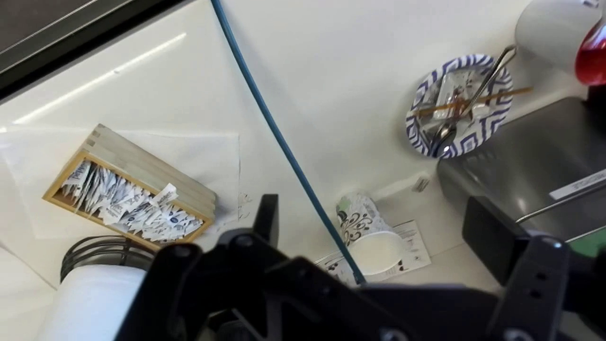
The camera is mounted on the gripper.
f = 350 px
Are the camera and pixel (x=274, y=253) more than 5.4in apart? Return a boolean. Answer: False
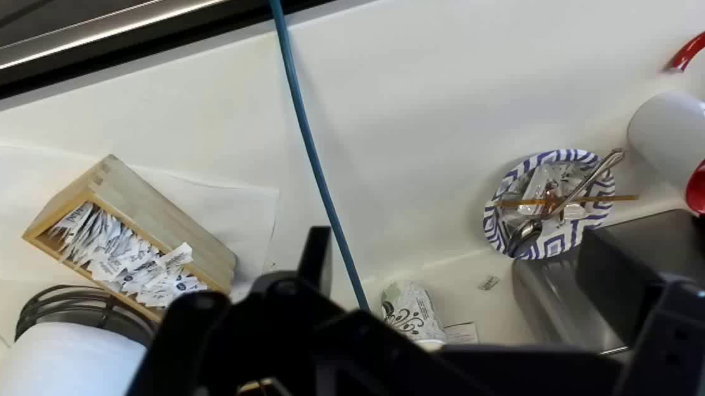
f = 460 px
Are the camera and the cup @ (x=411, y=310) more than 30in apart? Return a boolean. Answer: False
